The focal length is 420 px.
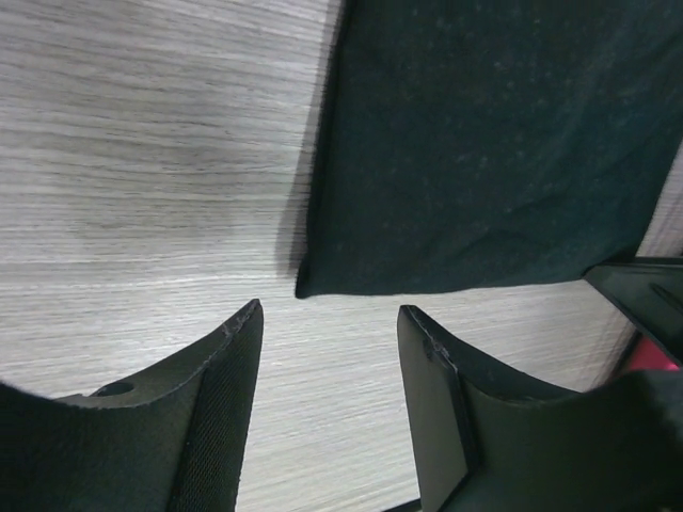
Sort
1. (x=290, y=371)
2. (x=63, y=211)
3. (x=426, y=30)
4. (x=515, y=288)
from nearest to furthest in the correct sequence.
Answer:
(x=63, y=211) < (x=426, y=30) < (x=290, y=371) < (x=515, y=288)

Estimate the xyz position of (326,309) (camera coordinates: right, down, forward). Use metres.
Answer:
(-0.008, 0.026, 0.211)

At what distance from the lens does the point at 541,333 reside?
0.319m

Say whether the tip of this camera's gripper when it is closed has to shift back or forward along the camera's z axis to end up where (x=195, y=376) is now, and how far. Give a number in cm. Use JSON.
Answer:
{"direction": "back", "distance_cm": 6.9}

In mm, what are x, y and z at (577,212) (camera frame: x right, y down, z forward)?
(133, -26, 235)

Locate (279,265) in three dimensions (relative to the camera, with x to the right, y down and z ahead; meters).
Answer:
(-0.028, 0.003, 0.187)

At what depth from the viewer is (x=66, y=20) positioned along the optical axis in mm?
118

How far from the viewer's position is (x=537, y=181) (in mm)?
213

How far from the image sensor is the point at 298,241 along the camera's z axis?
186 millimetres

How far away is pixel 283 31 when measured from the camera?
145 mm

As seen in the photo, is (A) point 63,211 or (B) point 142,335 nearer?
(A) point 63,211

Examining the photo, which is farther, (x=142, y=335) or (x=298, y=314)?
(x=298, y=314)

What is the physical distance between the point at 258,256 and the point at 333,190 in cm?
4.3

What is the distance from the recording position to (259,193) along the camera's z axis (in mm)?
168

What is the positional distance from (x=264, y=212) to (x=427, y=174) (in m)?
0.074

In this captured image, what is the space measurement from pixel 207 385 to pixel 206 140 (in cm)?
9.9

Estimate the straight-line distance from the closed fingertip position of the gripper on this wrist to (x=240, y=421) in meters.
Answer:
0.052

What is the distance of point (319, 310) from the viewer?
0.689ft

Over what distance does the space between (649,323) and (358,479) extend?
0.711 feet

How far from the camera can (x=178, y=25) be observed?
0.428ft

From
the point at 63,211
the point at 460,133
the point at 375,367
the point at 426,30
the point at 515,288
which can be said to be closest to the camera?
the point at 63,211

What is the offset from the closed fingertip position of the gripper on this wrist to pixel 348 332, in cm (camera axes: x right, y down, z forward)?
(0.7, 2.2, 7.6)

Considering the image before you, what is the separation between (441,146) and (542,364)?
243mm

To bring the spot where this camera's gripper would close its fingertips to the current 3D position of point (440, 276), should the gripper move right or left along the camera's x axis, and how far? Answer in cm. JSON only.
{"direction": "right", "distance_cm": 5.2}

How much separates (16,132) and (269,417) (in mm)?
173

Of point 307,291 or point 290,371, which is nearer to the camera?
point 307,291

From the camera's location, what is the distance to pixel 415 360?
4.42 inches
